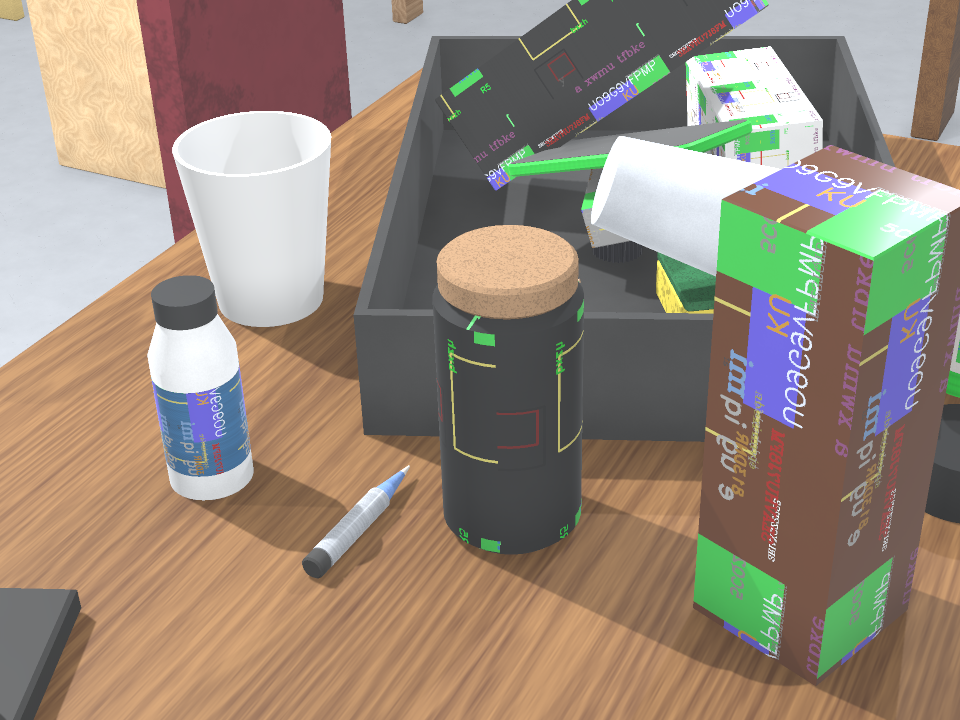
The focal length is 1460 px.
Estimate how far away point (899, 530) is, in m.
0.613
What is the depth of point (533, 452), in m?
0.657
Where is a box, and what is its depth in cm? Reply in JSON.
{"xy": [824, 403], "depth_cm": 54.9}
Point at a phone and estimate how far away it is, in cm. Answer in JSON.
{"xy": [600, 147], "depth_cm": 89.3}
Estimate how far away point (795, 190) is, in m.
0.551
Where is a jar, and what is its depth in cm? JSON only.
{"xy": [509, 387], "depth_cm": 63.6}
